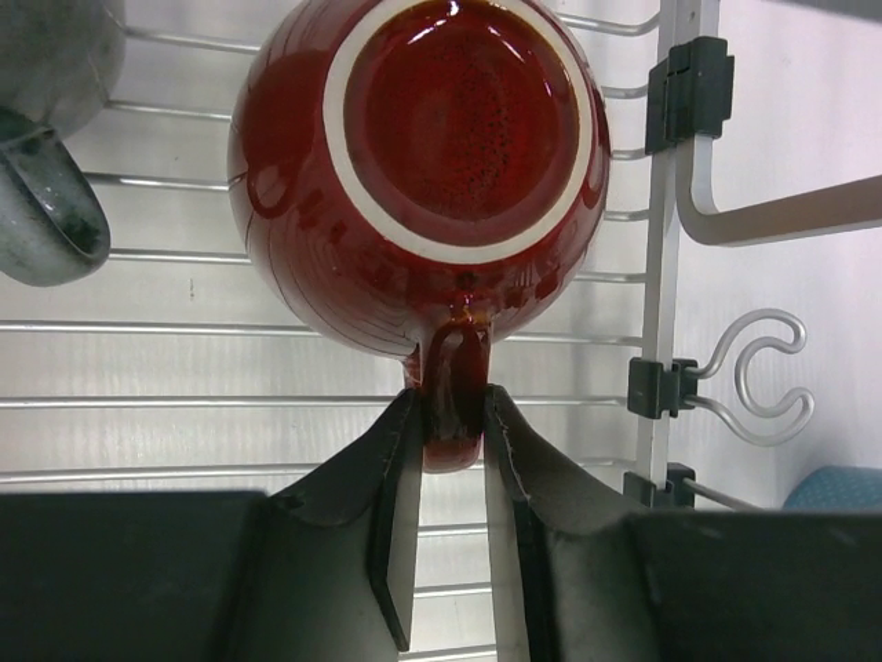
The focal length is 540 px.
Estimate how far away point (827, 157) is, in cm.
27.3
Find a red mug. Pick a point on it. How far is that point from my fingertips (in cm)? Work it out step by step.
Where the fingertips would meet: pixel (451, 401), depth ~ 14.9 cm
Red mug: pixel (418, 164), depth ~ 11.8 cm
Forward = object depth - fingertip depth = 11.8 - 14.9 = -3.1 cm
Right of the fingertips ~ -0.7 cm
Down from the fingertips ~ -5.6 cm
Total distance = sqrt(forward**2 + right**2 + down**2) = sqrt((-3.1)**2 + (-0.7)**2 + (-5.6)**2) = 6.4 cm
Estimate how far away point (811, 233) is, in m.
0.129
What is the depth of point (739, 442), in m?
0.271
